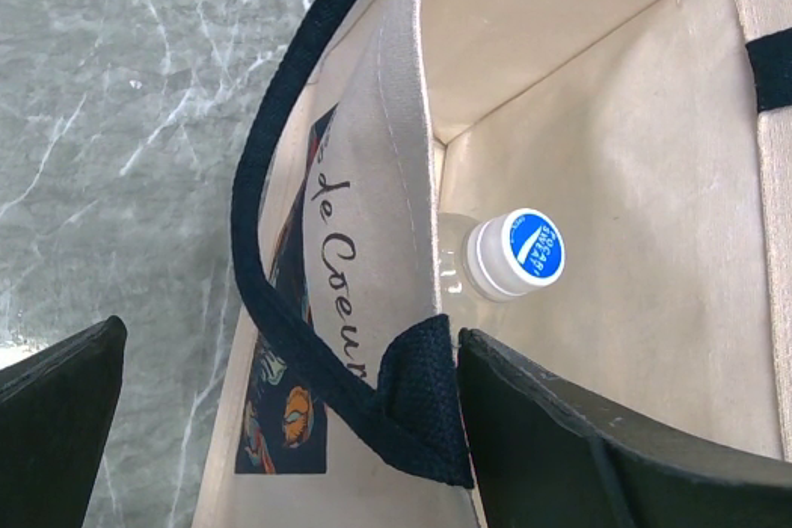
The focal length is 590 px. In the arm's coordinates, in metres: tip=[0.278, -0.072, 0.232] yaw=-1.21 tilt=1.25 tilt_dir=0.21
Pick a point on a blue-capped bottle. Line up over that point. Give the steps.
Blue-capped bottle: at (506, 257)
Going straight down, the gripper lands at: (145, 411)
Gap right in the image ≈ 0.083 m
Gap up in the image ≈ 0.038 m
Image right, in the arm's axes = (cos(yaw), sin(yaw)) = (cos(-1.21), sin(-1.21)) = (0.353, -0.936)
Image up, in the arm's axes = (-sin(yaw), cos(yaw)) = (0.936, 0.353)
Move = gap right × image right + gap up × image up = 0.083 × (0.353, -0.936) + 0.038 × (0.936, 0.353) = (0.065, -0.064) m
New position = tip + move = (0.278, -0.072) + (0.065, -0.064) = (0.343, -0.136) m
Distance to move = √(0.065² + (-0.064)²) = 0.091 m
Lined up already (within 0.02 m)? 0.091 ≥ 0.02, so no
